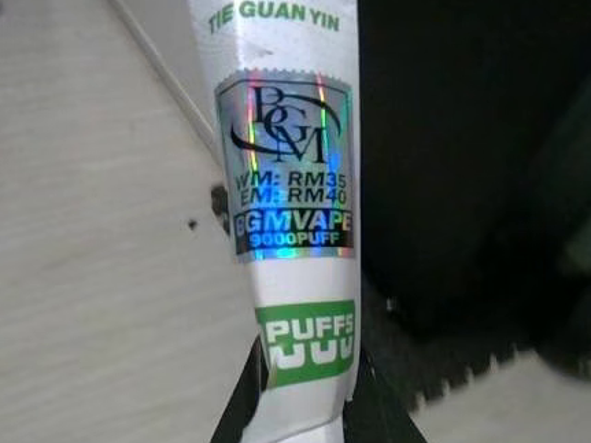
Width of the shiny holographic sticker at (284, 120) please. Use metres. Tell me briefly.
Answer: The true width of the shiny holographic sticker at (284, 120) is 0.016 m.
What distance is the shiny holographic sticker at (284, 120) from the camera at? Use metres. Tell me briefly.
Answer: The shiny holographic sticker at (284, 120) appears at a camera distance of 0.068 m.
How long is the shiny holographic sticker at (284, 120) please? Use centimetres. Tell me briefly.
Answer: At its longest, the shiny holographic sticker at (284, 120) measures roughly 2.3 cm.
